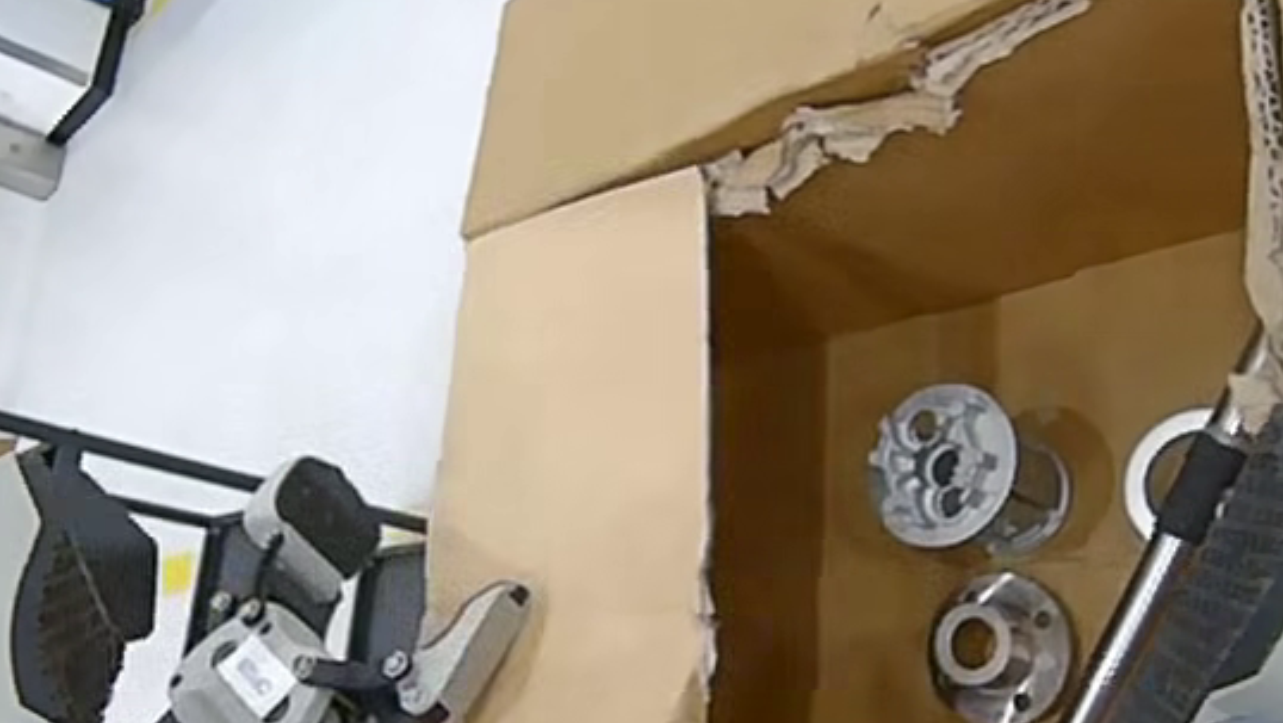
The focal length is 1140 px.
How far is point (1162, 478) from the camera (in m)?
0.387
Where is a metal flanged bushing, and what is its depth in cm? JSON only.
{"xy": [998, 645], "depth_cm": 40.6}
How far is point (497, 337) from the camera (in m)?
0.446
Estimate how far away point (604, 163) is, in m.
0.419
